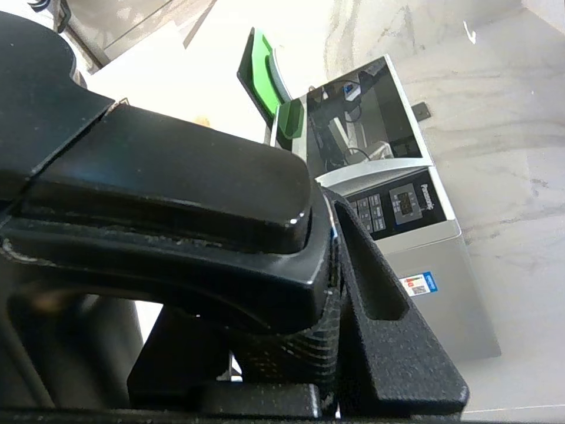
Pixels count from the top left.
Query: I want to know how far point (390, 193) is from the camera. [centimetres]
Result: Close to 49.7 cm.
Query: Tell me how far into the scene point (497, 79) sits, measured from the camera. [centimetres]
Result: 112.8 cm, roughly.
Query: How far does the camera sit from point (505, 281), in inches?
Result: Its depth is about 28.7 in.
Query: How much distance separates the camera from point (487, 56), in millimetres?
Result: Roughly 1229 mm from the viewpoint.
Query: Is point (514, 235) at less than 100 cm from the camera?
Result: yes
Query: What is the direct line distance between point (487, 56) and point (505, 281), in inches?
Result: Roughly 32.2 in.
